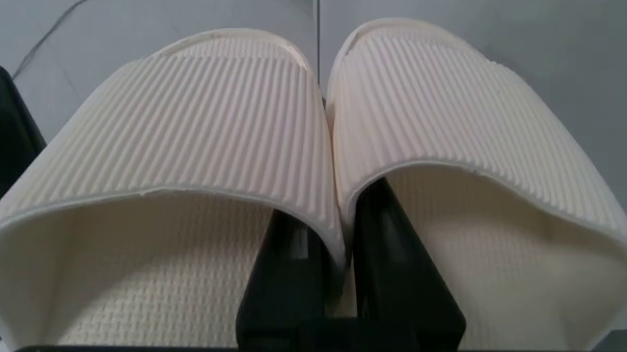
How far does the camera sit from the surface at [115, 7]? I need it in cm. 105.4 centimeters
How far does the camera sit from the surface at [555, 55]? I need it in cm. 29.0 centimeters
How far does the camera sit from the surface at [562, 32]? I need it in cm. 27.7 centimeters
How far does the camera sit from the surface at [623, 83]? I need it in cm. 26.3 centimeters
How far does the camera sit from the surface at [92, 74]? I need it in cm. 95.6 centimeters
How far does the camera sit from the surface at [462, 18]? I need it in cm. 34.4 centimeters
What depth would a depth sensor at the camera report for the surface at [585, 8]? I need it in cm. 25.7 centimeters
